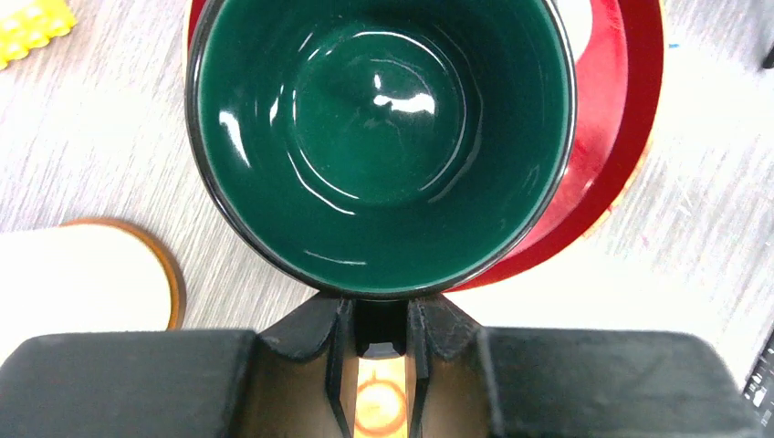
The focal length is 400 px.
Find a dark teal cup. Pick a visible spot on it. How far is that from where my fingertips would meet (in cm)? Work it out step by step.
Where the fingertips would meet: at (380, 269), depth ~ 14.9 cm
Dark teal cup: at (380, 109), depth ~ 13.8 cm
Forward = object depth - fingertip depth = 13.8 - 14.9 = -1.1 cm
Right of the fingertips ~ 0.0 cm
Down from the fingertips ~ -5.7 cm
Straight-line distance = sqrt(forward**2 + right**2 + down**2) = sqrt((-1.1)**2 + 0.0**2 + (-5.7)**2) = 5.8 cm
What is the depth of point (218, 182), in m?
0.094
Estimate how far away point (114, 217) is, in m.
0.270
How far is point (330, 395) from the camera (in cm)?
7.1
